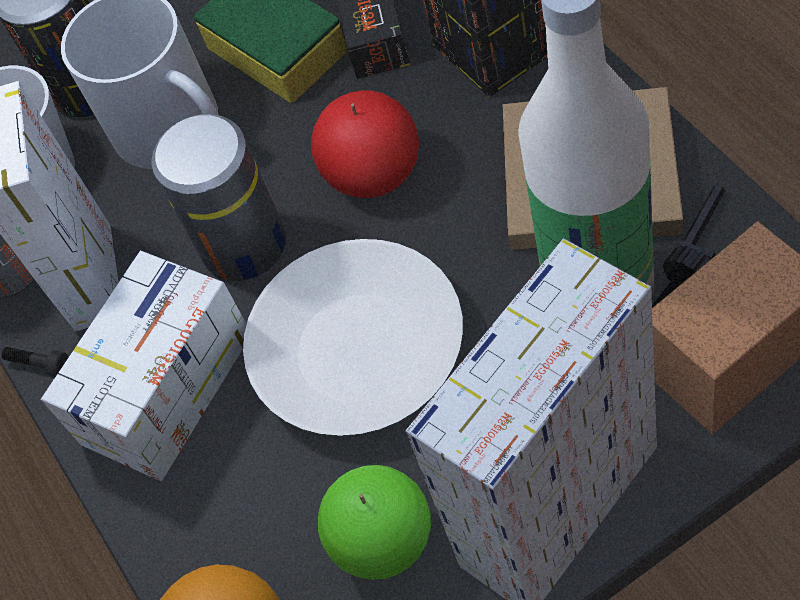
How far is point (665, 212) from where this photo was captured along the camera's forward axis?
3.162 feet

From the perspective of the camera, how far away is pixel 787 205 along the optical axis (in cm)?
194.4

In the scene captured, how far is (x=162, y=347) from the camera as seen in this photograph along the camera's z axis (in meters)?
0.915

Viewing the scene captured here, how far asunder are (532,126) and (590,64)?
0.211 feet

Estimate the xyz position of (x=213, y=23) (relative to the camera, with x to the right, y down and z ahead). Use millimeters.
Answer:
(-149, -221, 1105)

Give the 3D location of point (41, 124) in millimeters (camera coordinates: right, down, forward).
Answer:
(-246, -120, 947)

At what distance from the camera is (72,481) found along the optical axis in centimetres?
96.1

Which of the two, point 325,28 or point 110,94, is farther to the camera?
point 325,28

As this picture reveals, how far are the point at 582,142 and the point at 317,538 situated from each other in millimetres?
320

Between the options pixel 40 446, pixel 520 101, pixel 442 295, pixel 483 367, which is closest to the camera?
pixel 483 367

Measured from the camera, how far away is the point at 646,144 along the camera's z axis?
79.9cm

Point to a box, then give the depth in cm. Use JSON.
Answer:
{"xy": [148, 365], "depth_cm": 91.0}

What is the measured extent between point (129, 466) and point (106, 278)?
5.60 inches

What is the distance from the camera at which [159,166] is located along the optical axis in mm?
932

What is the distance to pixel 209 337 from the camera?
3.090 feet

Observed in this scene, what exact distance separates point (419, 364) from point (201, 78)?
0.973 ft

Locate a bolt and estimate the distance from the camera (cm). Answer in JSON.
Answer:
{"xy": [37, 359], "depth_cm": 100.1}

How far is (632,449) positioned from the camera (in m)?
0.853

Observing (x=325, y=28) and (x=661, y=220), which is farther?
(x=325, y=28)
